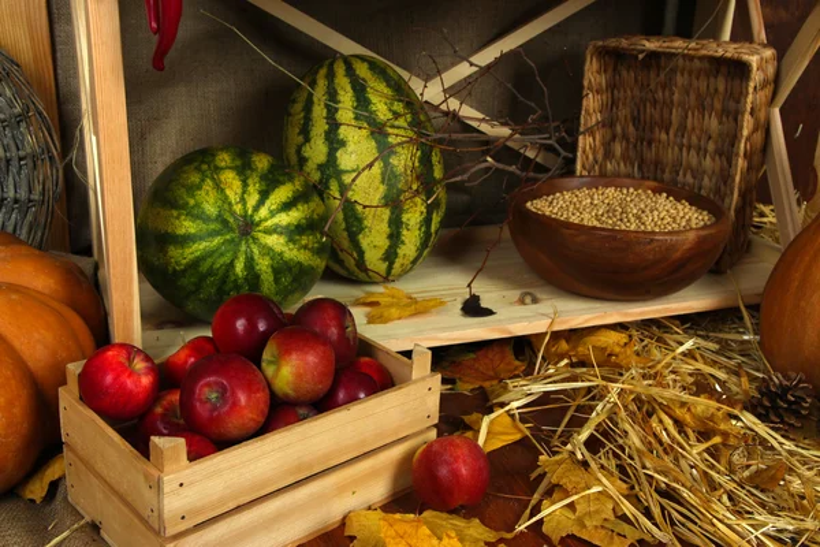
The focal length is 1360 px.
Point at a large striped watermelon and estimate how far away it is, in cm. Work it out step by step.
Location: (372, 162)
Opposite edges: (336, 58), (402, 274)
Size in pixels = √((402 − 336)² + (274 − 58)²) = 226 px
Real size ≈ 25.1 cm
Depth = focal length × real size ÷ size in pixels = 1360 × 25.1 ÷ 226 = 151.0 cm
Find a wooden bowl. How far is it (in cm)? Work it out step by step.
Location: (614, 248)
Opposite edges: (513, 237), (718, 253)
Size in pixels = √((718 − 513)² + (253 − 237)²) = 206 px
Real size ≈ 22.3 cm
Depth = focal length × real size ÷ size in pixels = 1360 × 22.3 ÷ 206 = 147.2 cm
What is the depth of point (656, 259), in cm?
145.6
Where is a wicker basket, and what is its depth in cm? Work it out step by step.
Location: (679, 119)
Opposite edges: (586, 59), (759, 168)
Size in pixels = √((759 − 586)² + (168 − 59)²) = 204 px
Real size ≈ 24.7 cm
Depth = focal length × real size ÷ size in pixels = 1360 × 24.7 ÷ 204 = 164.7 cm
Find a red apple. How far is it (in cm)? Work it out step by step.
Location: (224, 397)
Opposite edges: (182, 384), (267, 410)
Size in pixels = √((267 − 182)² + (410 − 384)²) = 89 px
Real size ≈ 7.7 cm
Depth = focal length × real size ÷ size in pixels = 1360 × 7.7 ÷ 89 = 117.7 cm
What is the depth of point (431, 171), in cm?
155.3
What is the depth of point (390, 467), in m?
1.269
